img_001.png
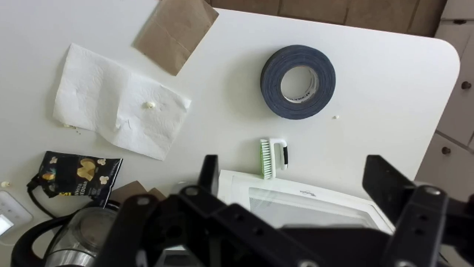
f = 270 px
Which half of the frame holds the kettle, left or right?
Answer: left
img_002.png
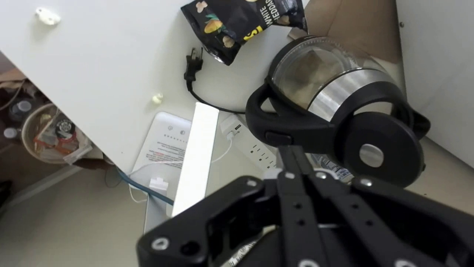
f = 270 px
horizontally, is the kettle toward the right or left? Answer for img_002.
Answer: right
